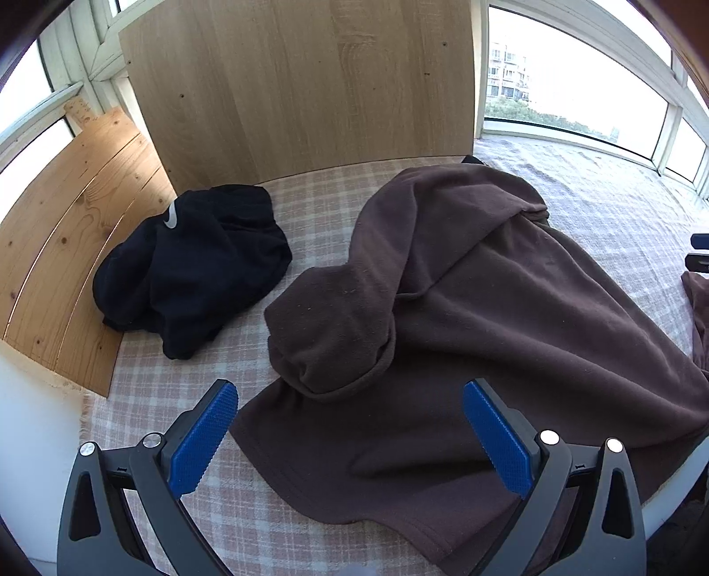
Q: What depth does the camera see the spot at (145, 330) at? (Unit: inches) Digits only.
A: 11.2
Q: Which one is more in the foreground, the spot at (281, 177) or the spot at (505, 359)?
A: spot at (505, 359)
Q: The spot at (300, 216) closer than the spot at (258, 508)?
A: No.
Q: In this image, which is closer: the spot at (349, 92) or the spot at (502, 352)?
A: spot at (502, 352)
